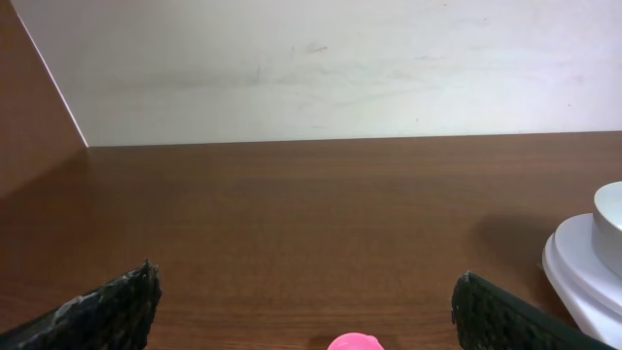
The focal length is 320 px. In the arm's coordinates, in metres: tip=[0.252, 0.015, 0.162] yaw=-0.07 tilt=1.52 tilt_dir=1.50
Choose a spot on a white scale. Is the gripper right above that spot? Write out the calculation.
White scale: pixel (581, 256)
Spot straight below the gripper: below the image
Offset right in the image ≈ 0.226 m
Offset up in the image ≈ 0.138 m
Image right, in the arm's axes = (cos(yaw), sin(yaw)) = (cos(-0.07), sin(-0.07)) = (0.998, -0.070)
Image up, in the arm's axes = (-sin(yaw), cos(yaw)) = (0.070, 0.998)
Move = offset right * image right + offset up * image up = 0.226 * (0.998, -0.070) + 0.138 * (0.070, 0.998) = (0.235, 0.122) m
Target = tip + move = (0.252, 0.015) + (0.235, 0.122) = (0.487, 0.137) m
Distance to move = sqrt(0.235^2 + 0.122^2) = 0.265 m
Lined up (within 0.02 m)? 0.265 >= 0.02, so no
